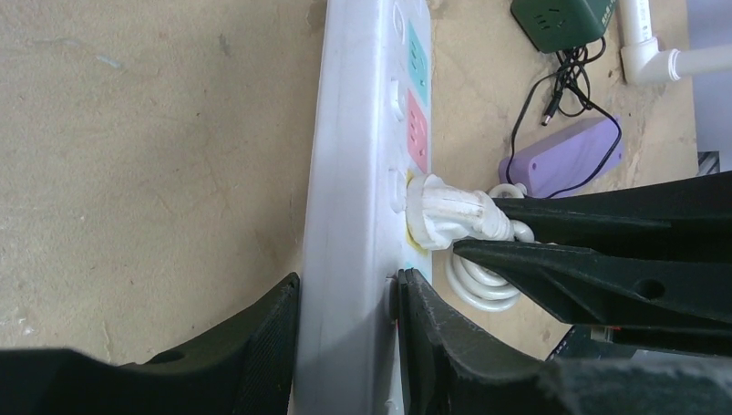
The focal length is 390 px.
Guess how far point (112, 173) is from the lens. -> 182mm
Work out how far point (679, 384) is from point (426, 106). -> 184mm
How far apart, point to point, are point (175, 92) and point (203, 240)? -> 75mm
